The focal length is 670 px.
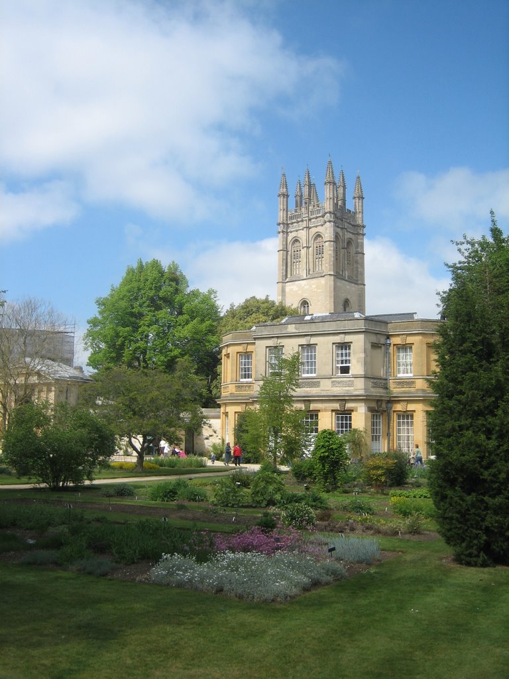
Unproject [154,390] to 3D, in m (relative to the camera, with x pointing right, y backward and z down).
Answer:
(-5.05, -33.88, 2.57)

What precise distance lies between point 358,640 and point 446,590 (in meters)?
2.92

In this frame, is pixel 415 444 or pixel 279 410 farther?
pixel 415 444

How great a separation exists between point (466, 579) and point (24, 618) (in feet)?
21.9

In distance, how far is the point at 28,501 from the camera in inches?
765

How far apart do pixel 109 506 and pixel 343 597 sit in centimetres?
1076

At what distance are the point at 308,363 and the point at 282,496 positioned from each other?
21648 mm

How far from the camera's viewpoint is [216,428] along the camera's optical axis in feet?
168

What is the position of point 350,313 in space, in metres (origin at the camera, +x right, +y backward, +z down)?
(6.18, -42.84, -1.63)

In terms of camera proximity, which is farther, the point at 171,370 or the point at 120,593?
the point at 171,370

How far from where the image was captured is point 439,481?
11656 millimetres

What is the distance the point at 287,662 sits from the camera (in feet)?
22.4

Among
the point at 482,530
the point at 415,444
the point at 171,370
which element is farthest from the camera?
the point at 171,370

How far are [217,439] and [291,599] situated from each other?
133ft

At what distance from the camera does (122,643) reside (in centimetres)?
717

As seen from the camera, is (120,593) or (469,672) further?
(120,593)

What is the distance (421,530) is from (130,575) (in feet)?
24.9

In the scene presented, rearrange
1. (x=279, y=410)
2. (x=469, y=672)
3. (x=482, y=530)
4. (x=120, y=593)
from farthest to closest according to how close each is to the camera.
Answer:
(x=279, y=410)
(x=482, y=530)
(x=120, y=593)
(x=469, y=672)

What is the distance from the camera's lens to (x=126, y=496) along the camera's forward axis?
22.2 m

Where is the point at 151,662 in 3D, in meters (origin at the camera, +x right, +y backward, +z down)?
(-1.03, -6.68, 3.23)

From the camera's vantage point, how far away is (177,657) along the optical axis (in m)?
6.86

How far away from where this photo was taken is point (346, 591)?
31.7ft

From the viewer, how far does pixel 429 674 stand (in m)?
6.64
